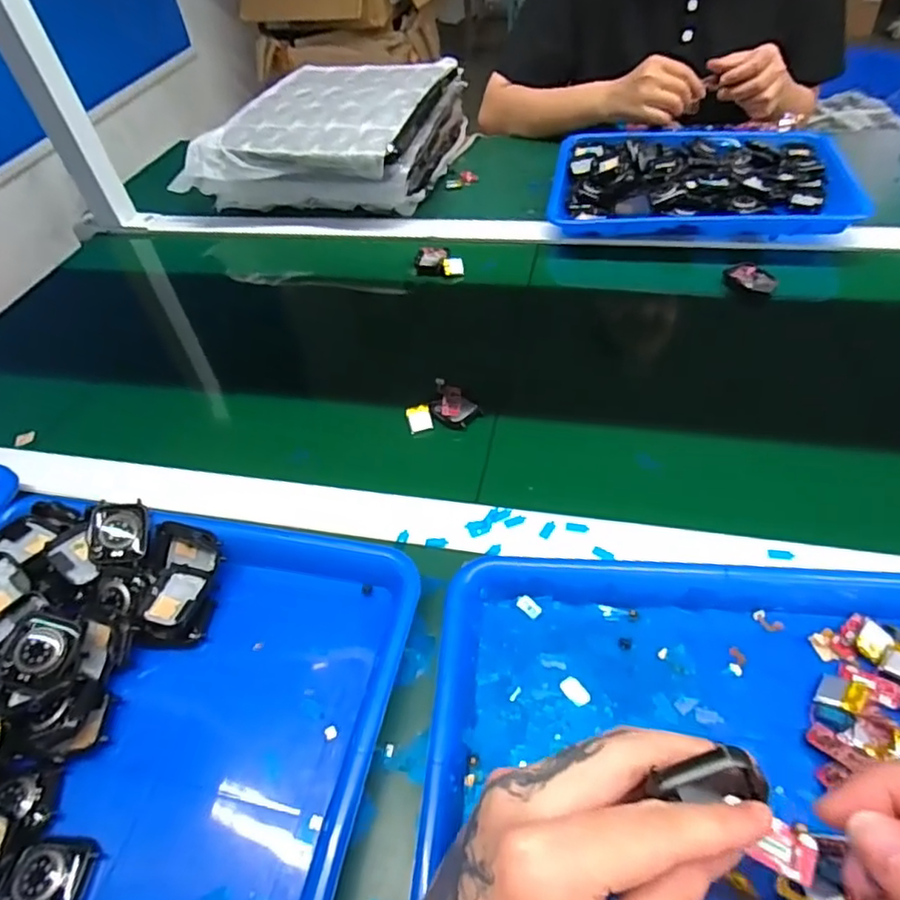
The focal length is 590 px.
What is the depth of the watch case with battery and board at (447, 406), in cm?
51.3
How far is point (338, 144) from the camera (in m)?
0.79
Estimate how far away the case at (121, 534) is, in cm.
41.4
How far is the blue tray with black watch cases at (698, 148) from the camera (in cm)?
71.1
